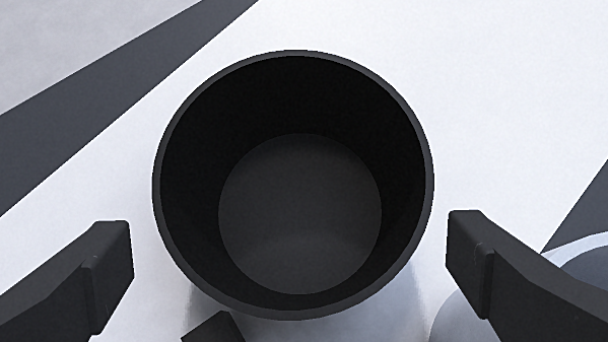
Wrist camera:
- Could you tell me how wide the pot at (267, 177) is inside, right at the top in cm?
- Around 11 centimetres.
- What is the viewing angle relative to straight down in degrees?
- Around 19°.
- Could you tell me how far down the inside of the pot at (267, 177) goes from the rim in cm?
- Around 7 centimetres.
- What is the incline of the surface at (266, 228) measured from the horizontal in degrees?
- Around 0°.
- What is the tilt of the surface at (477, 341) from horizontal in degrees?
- Around 90°.
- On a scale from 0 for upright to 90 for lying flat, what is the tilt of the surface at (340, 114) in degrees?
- Around 11°.
